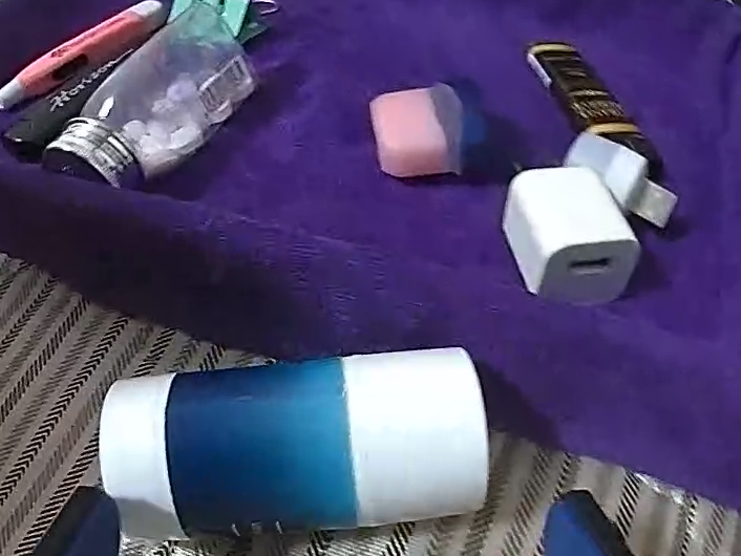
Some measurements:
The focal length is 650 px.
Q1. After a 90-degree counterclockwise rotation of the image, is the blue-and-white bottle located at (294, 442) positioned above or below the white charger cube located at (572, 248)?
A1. below

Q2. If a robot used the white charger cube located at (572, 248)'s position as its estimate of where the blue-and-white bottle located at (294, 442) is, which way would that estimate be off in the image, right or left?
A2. right

